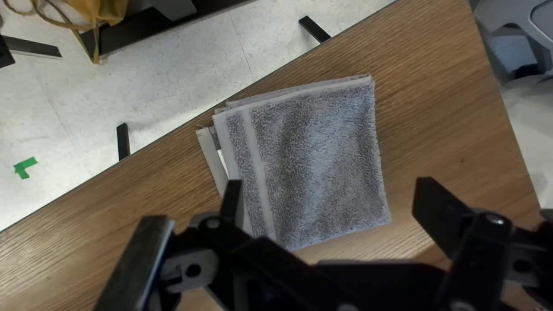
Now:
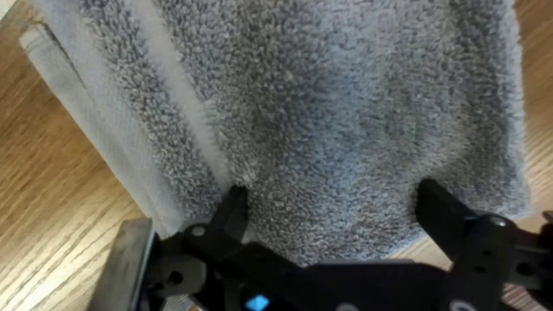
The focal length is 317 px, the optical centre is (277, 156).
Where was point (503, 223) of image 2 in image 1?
on the gripper
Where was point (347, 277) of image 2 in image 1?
on the gripper
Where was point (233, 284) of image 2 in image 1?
on the gripper
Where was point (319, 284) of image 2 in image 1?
on the gripper
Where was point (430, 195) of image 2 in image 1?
on the gripper
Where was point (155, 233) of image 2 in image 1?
on the gripper
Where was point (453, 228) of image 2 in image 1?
on the gripper
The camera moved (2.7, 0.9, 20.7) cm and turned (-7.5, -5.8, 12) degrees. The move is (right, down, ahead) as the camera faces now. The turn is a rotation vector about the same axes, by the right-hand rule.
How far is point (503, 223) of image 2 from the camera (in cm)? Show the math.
In image 1: it moves with the camera, so can't triangulate
Estimated depth: about 11.3 cm
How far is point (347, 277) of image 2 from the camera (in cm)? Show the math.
In image 1: it moves with the camera, so can't triangulate
Estimated depth: about 8.8 cm
